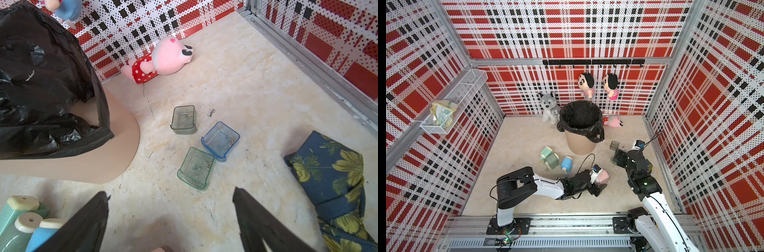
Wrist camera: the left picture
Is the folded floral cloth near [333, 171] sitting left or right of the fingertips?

right

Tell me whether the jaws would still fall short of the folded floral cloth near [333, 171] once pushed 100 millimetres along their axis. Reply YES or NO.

NO

